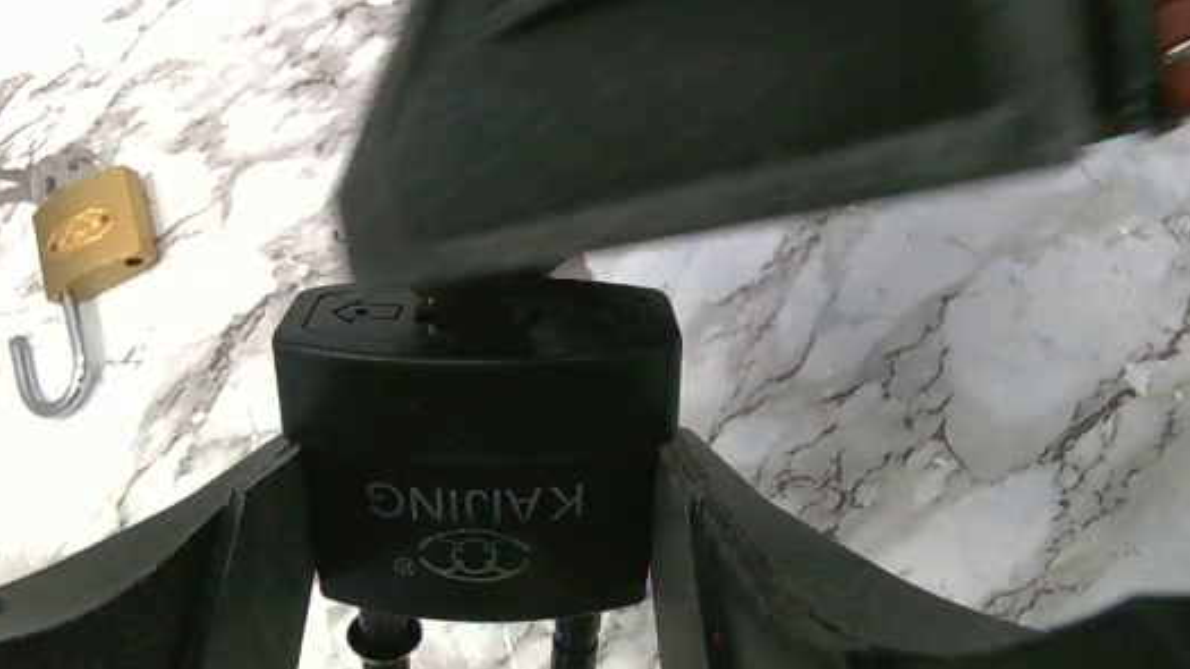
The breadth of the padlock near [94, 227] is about 0.046 metres.
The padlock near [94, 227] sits 0.338 metres from the camera.
